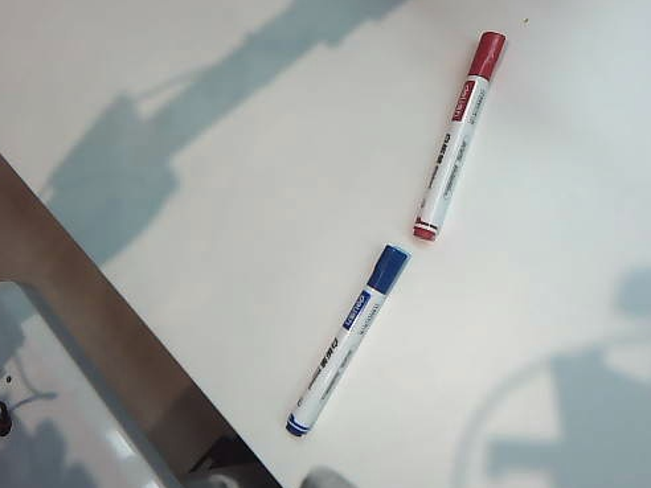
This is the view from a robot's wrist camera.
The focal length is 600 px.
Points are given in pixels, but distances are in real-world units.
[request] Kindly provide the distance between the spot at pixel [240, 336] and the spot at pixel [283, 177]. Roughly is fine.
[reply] 123 mm
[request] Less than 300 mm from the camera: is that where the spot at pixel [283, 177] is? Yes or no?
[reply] No
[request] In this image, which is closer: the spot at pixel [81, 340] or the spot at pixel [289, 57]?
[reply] The spot at pixel [289, 57]
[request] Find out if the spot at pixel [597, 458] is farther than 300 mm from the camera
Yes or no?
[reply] Yes
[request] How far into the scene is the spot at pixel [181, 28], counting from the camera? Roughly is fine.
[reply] 511 mm
